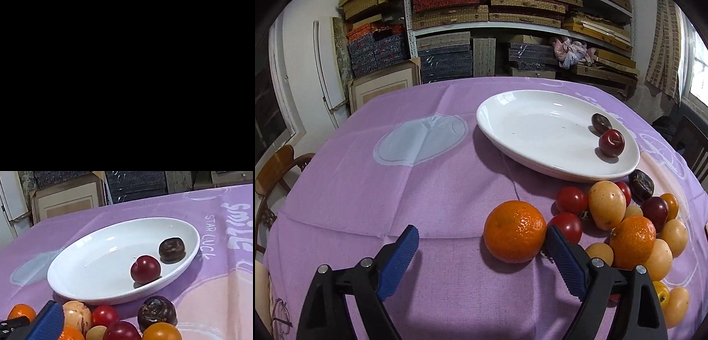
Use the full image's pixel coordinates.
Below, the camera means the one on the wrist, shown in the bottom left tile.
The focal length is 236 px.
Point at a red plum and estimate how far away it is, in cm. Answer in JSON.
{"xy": [145, 269], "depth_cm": 30.3}
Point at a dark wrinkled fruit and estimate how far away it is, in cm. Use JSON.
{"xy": [172, 250], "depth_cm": 35.6}
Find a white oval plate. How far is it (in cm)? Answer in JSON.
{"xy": [95, 269], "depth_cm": 39.7}
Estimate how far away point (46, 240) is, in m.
0.642
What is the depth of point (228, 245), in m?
0.385
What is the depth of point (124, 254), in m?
0.425
